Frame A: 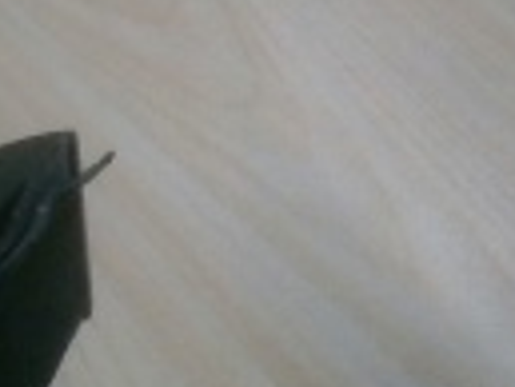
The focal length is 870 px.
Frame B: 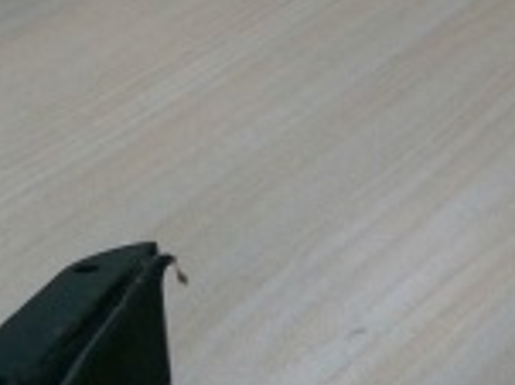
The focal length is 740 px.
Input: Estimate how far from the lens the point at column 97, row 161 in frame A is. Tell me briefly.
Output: About 16.8 centimeters from the camera.
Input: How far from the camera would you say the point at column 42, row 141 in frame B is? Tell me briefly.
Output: It's about 19.1 centimeters away.
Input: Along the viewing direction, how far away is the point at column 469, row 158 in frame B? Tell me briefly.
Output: Roughly 18.0 centimeters.
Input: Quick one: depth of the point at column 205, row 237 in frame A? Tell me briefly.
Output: I'd say 15.5 centimeters.
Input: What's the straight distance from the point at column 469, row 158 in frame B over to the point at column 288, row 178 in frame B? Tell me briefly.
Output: 4.5 centimeters
